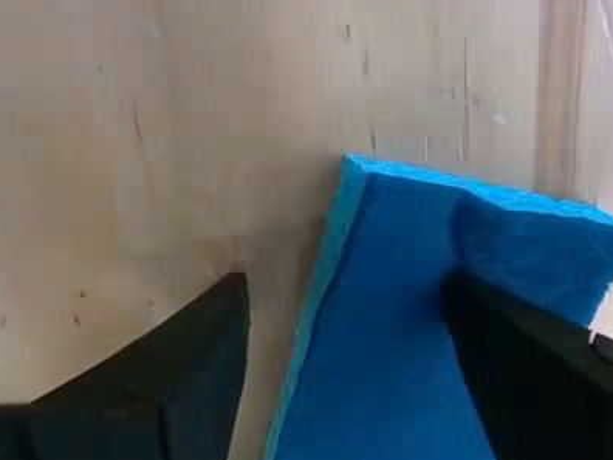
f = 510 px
gripper tip distance to the blue sponge at <440, 343> (cm) = 2.0
